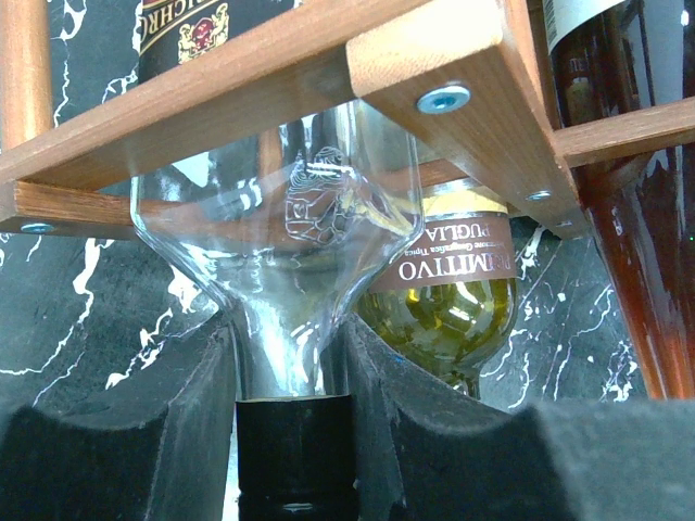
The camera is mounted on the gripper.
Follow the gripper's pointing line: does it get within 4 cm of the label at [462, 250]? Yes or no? no
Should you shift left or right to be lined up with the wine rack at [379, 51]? right
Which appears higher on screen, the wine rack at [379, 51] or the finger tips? the wine rack at [379, 51]
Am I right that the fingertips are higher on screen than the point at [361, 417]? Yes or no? yes
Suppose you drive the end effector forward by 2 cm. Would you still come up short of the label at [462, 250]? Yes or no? yes
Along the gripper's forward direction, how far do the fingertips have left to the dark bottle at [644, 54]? approx. 8.4 cm
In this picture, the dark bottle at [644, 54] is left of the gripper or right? right
